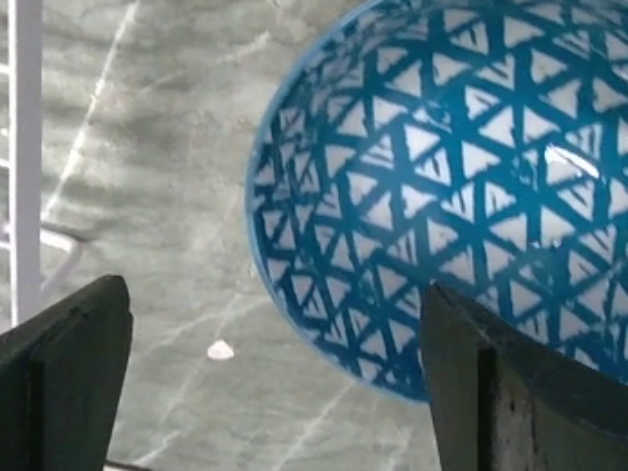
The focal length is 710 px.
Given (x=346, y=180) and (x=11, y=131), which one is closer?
(x=11, y=131)

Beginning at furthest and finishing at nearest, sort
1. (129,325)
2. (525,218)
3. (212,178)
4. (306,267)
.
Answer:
(212,178), (525,218), (306,267), (129,325)

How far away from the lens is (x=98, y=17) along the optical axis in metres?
0.209

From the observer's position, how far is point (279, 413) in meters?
0.281

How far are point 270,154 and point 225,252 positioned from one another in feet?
0.287

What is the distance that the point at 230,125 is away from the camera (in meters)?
0.221

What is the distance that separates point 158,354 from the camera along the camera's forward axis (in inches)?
10.74

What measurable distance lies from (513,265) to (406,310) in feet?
0.114

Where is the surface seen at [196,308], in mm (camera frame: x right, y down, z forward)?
(-43, 27, 260)

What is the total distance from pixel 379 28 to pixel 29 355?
10.3cm

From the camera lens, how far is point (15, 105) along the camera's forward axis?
16.3 centimetres

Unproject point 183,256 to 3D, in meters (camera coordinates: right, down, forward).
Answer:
(-0.046, 0.007, 0.249)

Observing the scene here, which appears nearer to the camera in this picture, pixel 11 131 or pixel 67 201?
pixel 11 131

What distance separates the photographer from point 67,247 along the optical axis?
0.815 ft

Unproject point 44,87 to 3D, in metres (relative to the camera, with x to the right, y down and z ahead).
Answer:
(-0.086, -0.047, 0.223)

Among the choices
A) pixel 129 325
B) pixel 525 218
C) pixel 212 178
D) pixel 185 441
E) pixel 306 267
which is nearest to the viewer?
pixel 129 325

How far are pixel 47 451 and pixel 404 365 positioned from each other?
11.4 cm

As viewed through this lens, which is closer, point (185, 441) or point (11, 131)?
point (11, 131)

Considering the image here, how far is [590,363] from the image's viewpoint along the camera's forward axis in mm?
189

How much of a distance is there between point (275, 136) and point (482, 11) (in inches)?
2.37

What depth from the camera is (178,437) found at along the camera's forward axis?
29.4 cm

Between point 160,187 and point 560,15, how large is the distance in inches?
5.27

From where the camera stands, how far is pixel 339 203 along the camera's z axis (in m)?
0.204
